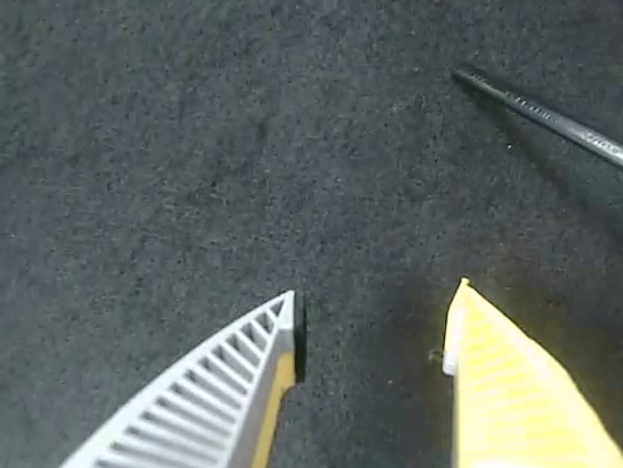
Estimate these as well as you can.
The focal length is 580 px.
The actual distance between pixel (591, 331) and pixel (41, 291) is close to 15 cm.
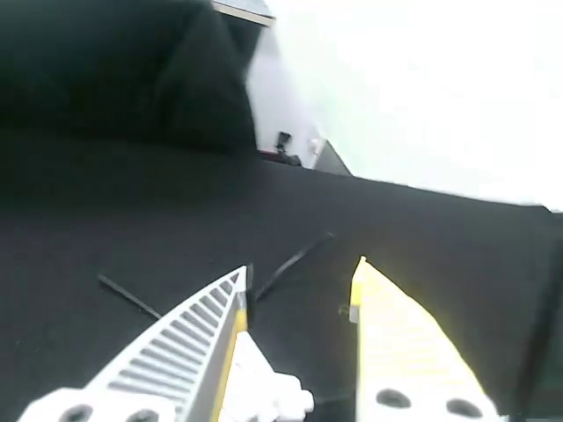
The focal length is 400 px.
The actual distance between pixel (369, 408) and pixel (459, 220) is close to 55 cm.
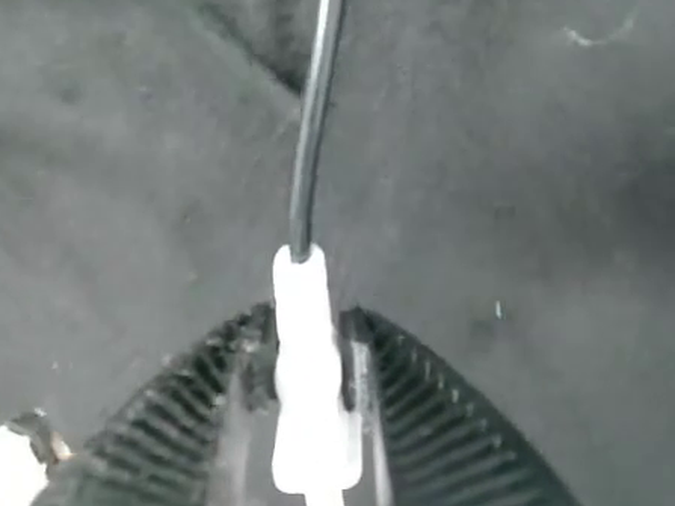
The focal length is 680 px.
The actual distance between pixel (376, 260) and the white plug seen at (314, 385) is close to 3 cm.
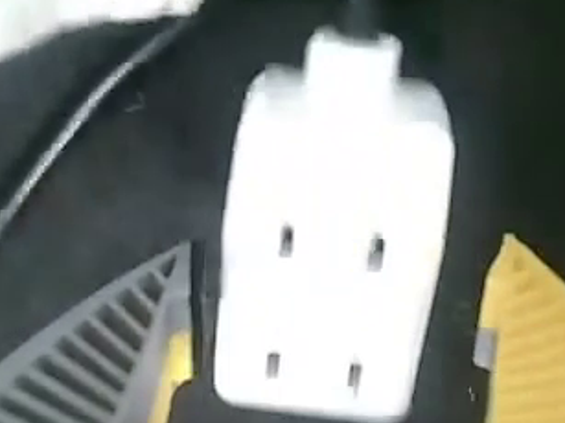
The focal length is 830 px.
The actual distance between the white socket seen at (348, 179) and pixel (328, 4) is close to 3 cm.
